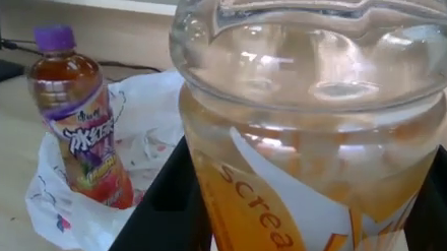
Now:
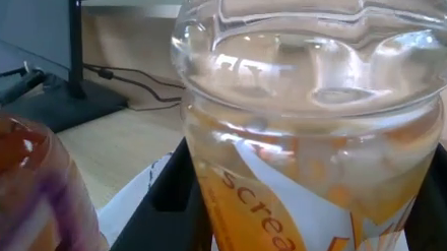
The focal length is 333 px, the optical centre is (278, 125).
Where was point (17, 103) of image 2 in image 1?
out of view
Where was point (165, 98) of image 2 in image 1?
hidden
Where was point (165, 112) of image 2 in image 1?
hidden
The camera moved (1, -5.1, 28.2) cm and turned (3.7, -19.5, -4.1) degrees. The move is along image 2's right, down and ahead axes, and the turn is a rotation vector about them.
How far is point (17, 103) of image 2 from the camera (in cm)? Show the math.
Same point in image 1: out of view, so can't triangulate
Estimated depth ≈ 65.9 cm
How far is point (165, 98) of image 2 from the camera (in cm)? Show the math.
Same point in image 1: hidden, so can't triangulate
Estimated depth ≈ 60.3 cm
